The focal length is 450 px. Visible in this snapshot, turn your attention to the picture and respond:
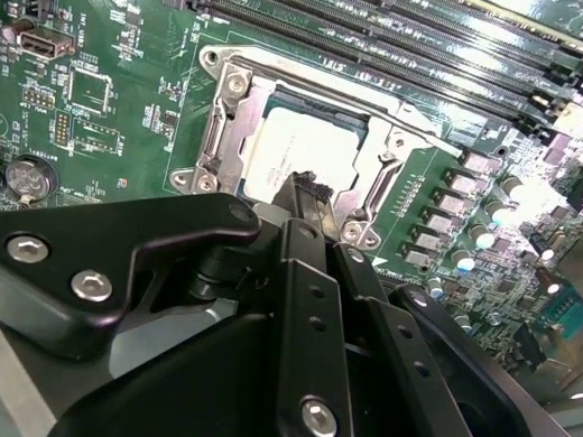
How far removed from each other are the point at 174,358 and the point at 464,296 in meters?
0.19

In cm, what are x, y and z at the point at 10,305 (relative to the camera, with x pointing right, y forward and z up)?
(-4.5, 6.8, -1.4)

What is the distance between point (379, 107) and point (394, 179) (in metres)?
0.03

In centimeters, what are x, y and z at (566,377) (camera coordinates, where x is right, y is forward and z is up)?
(13.6, 22.4, -7.9)

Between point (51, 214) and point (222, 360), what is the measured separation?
4.3 centimetres

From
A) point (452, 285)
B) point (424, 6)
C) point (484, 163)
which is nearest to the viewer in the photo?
point (424, 6)

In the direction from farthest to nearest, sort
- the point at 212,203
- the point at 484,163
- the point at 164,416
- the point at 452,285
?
1. the point at 452,285
2. the point at 484,163
3. the point at 212,203
4. the point at 164,416

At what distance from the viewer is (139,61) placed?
0.572ft

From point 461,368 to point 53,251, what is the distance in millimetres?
92

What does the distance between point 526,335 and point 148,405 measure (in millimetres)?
230

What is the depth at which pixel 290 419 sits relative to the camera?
6.3cm

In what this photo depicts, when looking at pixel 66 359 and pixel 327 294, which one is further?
pixel 327 294

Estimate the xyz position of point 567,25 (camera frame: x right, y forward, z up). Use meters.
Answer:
(0.100, 0.165, 0.070)

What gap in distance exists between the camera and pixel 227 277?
11.2 centimetres

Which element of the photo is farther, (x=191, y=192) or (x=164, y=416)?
(x=191, y=192)

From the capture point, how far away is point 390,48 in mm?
168

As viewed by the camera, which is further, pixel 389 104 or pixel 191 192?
pixel 191 192

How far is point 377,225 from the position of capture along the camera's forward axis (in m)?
0.21

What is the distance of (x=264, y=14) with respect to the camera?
0.16m

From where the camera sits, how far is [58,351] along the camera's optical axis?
7.0 cm

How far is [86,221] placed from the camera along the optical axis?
86 millimetres

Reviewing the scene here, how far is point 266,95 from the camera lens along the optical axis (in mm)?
174

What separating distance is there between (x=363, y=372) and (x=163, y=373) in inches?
1.64
